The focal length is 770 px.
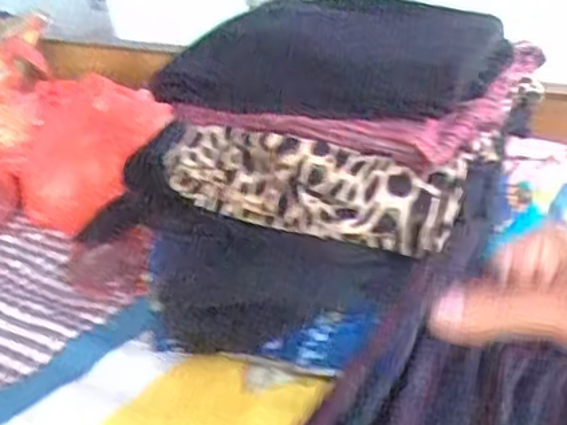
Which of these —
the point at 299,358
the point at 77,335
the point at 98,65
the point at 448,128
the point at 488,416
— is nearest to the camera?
the point at 488,416

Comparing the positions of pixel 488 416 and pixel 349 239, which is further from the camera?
pixel 349 239

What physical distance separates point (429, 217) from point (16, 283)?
57.1 cm

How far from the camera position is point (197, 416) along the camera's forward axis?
0.771 m

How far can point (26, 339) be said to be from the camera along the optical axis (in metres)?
0.891

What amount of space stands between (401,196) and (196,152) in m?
0.195

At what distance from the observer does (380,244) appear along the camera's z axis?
66.6 cm

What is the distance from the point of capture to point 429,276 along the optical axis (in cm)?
69.1

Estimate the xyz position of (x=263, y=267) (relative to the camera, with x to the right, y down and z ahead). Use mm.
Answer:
(-19, 52, 736)

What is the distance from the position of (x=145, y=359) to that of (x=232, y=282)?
0.151 m

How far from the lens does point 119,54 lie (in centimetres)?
129.5

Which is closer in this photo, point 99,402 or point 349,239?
point 349,239

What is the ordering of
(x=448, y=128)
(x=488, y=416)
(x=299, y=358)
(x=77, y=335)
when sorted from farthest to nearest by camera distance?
(x=77, y=335) > (x=299, y=358) > (x=448, y=128) > (x=488, y=416)

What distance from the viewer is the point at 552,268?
36.3 centimetres

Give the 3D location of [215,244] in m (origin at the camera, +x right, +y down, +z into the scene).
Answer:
(-0.066, 0.031, 0.754)

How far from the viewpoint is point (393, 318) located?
733 mm

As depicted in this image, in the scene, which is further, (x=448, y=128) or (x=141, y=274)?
(x=141, y=274)

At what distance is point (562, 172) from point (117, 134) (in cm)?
62.8

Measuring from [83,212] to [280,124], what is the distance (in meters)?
0.451

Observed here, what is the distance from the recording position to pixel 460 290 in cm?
36.2

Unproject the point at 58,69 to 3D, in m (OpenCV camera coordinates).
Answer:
(-0.389, -0.249, 1.355)

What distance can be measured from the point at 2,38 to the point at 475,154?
916mm

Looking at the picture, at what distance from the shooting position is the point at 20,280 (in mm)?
1002
